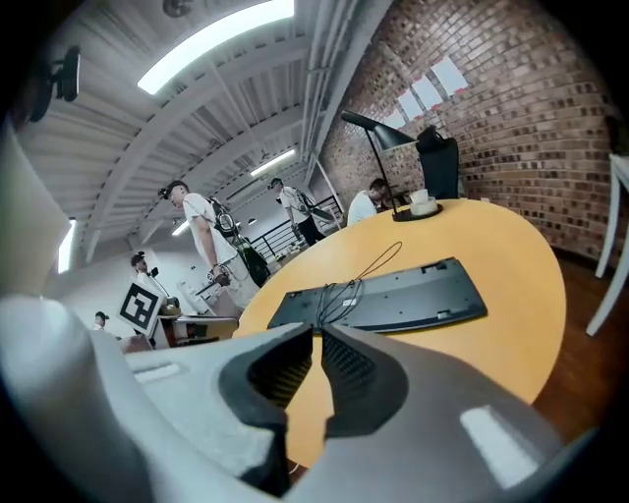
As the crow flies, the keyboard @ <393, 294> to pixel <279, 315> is 278 millimetres.
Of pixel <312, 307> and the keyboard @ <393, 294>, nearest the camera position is the keyboard @ <393, 294>.
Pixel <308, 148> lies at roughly 3993 millimetres from the camera.
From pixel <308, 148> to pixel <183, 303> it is 5820 millimetres.
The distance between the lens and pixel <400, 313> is 204 millimetres.
